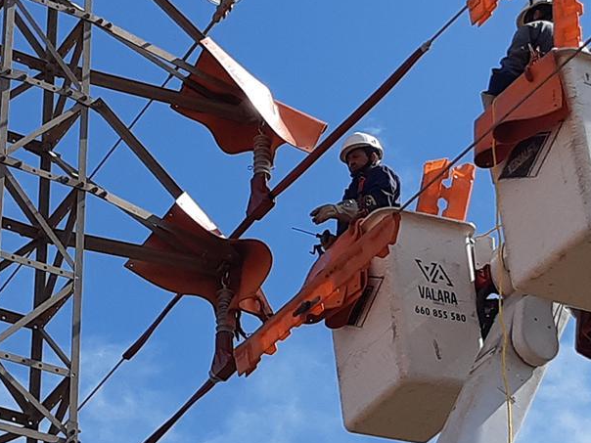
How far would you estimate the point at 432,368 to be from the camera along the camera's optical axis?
1203 centimetres

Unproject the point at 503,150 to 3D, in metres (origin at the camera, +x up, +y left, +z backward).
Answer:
(0.42, -1.23, -11.59)

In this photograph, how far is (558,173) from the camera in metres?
11.0

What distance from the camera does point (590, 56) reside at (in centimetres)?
1120

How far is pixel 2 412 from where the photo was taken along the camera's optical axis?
12.2 metres

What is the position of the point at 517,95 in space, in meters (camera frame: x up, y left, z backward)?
(0.73, -1.29, -11.40)

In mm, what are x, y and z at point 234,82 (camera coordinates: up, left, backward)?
(1012, 445, -14289)

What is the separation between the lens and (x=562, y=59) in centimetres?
1114

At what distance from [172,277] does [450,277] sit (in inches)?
101

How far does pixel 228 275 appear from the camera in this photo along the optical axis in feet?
46.2

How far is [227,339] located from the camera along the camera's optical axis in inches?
547

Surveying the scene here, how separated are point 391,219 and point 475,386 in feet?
3.81

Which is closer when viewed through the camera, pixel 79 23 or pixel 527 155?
pixel 527 155

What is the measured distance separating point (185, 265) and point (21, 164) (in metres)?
1.74

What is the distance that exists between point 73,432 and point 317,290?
1831 millimetres

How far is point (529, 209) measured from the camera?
36.8ft

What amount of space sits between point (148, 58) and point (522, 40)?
10.00 ft

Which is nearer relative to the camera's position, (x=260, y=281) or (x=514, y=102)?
(x=514, y=102)

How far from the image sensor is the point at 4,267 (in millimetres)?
12529

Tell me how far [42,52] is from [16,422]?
2.70 metres
